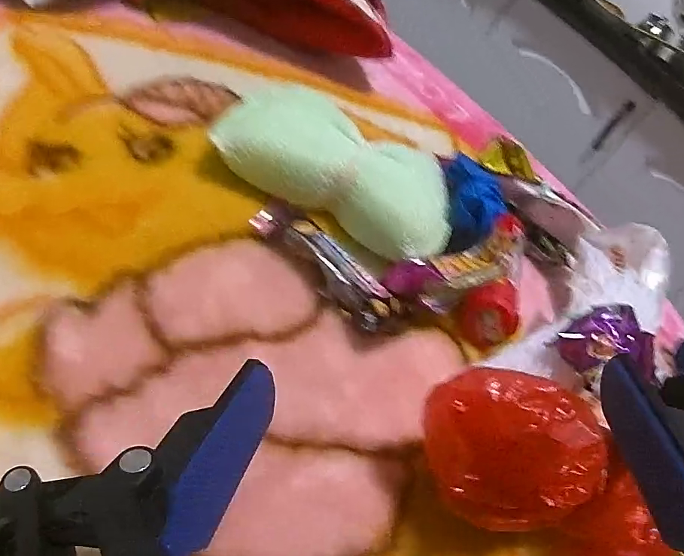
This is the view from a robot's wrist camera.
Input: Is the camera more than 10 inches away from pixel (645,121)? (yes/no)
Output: Yes
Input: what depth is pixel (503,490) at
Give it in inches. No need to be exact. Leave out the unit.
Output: 5
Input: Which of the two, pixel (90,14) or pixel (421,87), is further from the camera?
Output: pixel (421,87)
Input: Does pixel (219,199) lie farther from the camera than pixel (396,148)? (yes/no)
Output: No
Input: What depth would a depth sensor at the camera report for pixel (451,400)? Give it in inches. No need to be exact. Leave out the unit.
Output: 5
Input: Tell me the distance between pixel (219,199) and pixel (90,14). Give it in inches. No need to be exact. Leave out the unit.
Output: 8
